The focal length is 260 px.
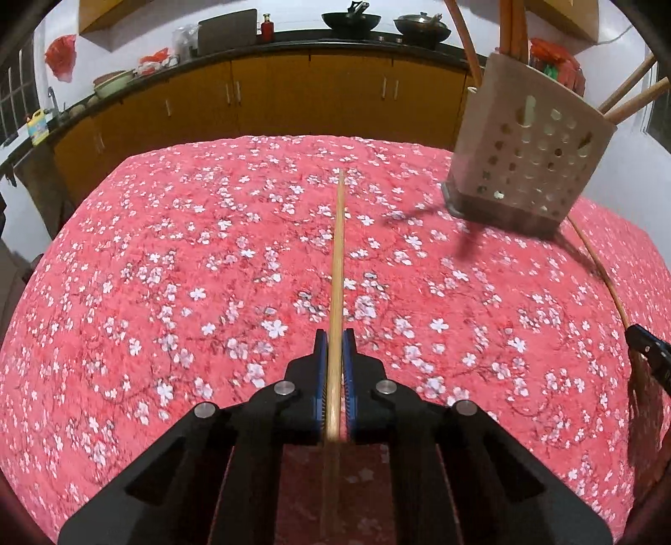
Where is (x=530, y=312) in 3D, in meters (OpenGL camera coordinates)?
(0.137, -0.028, -0.142)

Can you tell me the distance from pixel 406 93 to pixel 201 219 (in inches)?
48.82

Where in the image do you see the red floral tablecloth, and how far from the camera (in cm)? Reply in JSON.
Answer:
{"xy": [168, 273], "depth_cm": 15.5}

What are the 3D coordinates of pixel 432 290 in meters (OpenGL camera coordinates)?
(0.061, -0.011, -0.154)

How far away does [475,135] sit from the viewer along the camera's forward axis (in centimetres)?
15.1

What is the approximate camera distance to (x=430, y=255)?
17.2cm

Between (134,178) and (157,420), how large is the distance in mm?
302

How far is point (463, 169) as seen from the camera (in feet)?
0.592

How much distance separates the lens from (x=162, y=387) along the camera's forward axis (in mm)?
107

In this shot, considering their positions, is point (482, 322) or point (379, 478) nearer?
point (379, 478)

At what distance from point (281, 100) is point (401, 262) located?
1.242m

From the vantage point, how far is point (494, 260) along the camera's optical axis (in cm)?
17.2

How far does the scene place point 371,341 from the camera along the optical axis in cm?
13.2

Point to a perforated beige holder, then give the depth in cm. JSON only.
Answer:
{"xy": [528, 168], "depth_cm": 15.1}

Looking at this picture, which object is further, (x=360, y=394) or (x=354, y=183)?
(x=354, y=183)

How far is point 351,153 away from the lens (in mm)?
265

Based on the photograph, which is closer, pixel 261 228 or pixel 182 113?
pixel 261 228

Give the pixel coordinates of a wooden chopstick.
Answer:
(338, 268)

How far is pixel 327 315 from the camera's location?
141 mm

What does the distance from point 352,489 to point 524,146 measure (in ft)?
0.783
